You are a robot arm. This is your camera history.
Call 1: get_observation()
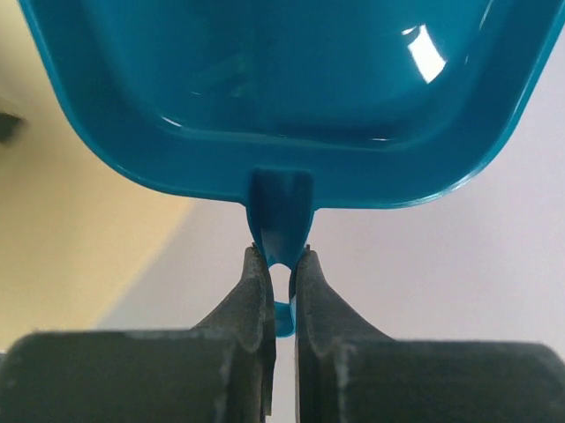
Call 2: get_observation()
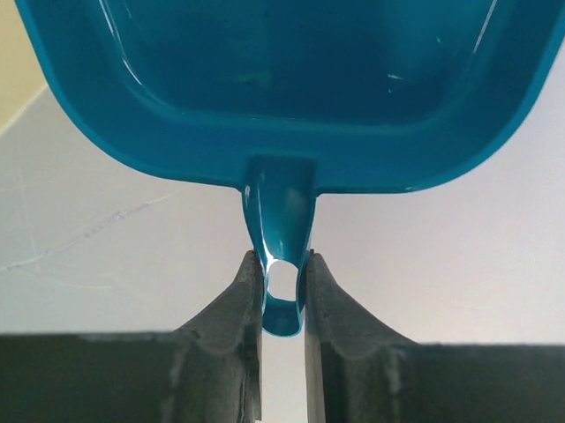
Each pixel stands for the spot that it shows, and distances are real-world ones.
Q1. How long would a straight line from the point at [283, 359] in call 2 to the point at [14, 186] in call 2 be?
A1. 22.7 cm

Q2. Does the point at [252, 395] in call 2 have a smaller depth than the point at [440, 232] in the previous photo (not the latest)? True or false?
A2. true

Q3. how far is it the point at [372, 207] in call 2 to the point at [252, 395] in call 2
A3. 17.2 cm

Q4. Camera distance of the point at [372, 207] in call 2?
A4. 22.7 cm

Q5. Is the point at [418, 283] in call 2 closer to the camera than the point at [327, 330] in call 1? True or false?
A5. false

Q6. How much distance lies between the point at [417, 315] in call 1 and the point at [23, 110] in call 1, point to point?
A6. 42.3 cm

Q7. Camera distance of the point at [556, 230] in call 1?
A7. 28.1 cm

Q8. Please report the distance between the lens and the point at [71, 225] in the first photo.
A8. 32.1 cm

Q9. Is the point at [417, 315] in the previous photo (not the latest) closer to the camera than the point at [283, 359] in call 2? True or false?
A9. false

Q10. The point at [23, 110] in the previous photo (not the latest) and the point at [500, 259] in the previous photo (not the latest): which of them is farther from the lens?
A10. the point at [23, 110] in the previous photo (not the latest)

